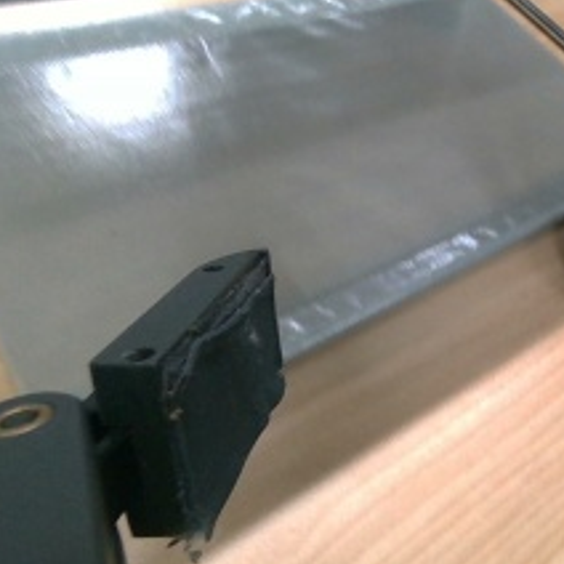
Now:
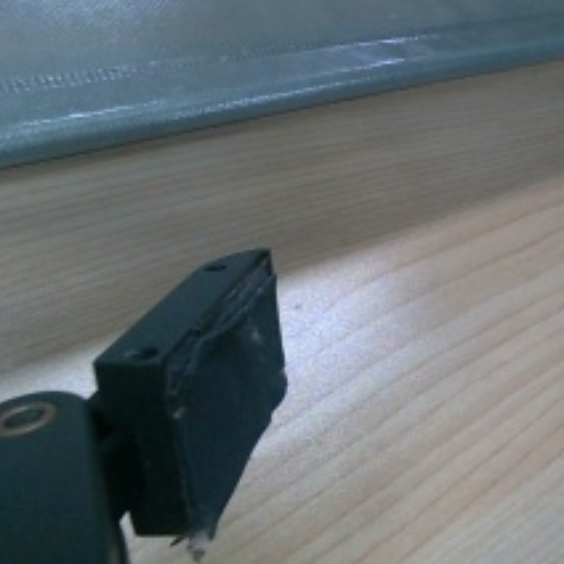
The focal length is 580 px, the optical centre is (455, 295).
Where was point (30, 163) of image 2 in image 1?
hidden
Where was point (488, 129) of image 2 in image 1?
[434, 339]
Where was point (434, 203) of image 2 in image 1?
[394, 417]
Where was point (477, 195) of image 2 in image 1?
[428, 401]
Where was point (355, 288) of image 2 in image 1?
[337, 504]
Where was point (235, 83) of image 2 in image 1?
hidden
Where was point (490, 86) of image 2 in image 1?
[435, 299]
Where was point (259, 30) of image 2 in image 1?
hidden
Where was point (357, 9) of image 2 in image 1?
[325, 263]
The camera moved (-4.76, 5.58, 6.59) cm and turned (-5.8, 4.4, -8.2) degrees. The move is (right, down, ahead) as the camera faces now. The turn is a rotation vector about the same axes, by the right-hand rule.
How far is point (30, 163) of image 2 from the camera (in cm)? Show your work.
In image 1: hidden, so can't triangulate
Depth by eye ≈ 15.6 cm
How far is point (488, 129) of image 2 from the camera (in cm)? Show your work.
In image 1: (434, 339)
Lens distortion: small
Corrected for the turn = (434, 339) rotated by (5.8, -4.4, 8.2) degrees = (388, 274)
Disparity in y = 274 − 129 = 145 px
Pixels from centre = 274 − 295 = -21 px
Depth = (focal length × move down − pixels from centre × move ahead) ÷ disparity = (580 × 5.58 − (-21) × 6.59) ÷ 145 = (3236.4 − (-138.39)) ÷ 145 = 3374.79 ÷ 145 = 23.3 cm
